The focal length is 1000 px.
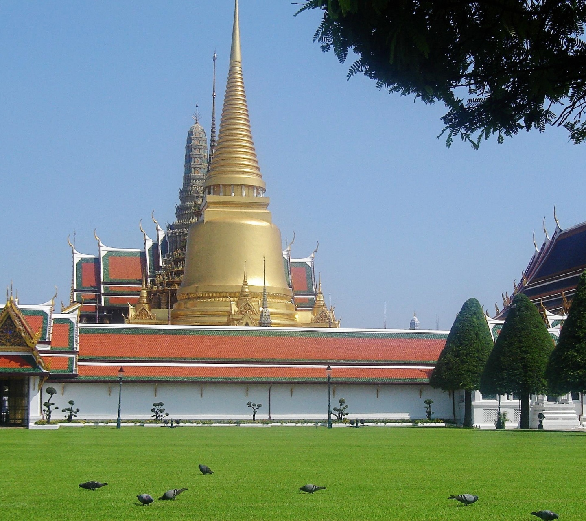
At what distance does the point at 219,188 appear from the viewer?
1991 inches

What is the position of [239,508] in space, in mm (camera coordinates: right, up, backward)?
(-505, -2327, -9352)

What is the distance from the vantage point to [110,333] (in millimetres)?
36969

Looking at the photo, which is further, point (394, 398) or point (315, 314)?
point (315, 314)

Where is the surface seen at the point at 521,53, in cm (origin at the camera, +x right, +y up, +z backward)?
(143, 130, -626)

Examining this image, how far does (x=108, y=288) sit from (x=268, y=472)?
42611 mm

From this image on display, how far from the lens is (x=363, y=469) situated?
13445 millimetres

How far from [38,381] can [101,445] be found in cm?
1317

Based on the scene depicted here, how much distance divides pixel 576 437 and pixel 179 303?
28.3m

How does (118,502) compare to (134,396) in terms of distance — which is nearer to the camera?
(118,502)

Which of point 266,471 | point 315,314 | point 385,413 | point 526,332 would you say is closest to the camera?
point 266,471

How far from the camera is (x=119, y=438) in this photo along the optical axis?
21.9 m

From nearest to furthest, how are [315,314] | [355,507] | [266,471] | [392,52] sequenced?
[392,52], [355,507], [266,471], [315,314]

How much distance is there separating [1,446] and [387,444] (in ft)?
23.9

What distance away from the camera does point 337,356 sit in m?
37.4

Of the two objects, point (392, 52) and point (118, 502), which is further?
point (118, 502)

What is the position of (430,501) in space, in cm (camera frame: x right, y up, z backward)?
(137, -240, -994)

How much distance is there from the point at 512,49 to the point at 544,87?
315 millimetres

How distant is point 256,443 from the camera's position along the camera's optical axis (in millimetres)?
19781

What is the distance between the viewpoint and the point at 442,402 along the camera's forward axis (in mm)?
36531

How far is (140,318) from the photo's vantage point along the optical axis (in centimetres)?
4859

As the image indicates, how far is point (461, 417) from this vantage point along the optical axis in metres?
35.9

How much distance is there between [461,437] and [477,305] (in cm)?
1132
